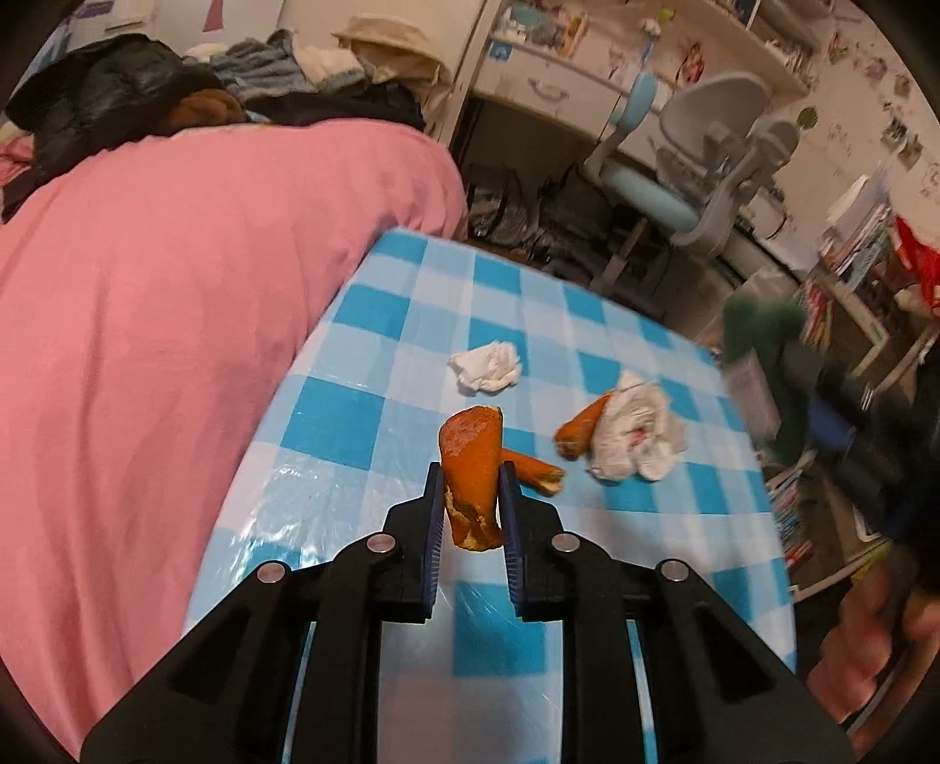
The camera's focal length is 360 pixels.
Which half of the photo should I crop off to remove the part of the pink cover @ x=164, y=305, right or left?
Left

Scanning the photo from its right edge to its left, does the centre come after or before the pink cover @ x=164, y=305?
Before

